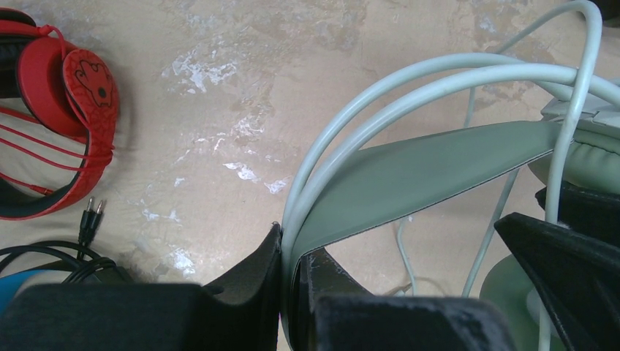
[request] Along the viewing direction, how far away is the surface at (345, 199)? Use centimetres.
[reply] 11.1 cm.
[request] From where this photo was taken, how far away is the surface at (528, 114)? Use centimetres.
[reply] 36.2 cm.
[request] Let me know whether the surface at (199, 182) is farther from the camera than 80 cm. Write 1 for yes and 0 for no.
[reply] 0
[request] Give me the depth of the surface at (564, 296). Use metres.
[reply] 0.118 m.
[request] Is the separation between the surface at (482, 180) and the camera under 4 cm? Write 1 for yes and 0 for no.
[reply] 0
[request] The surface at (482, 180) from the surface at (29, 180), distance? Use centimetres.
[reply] 42.6 cm.
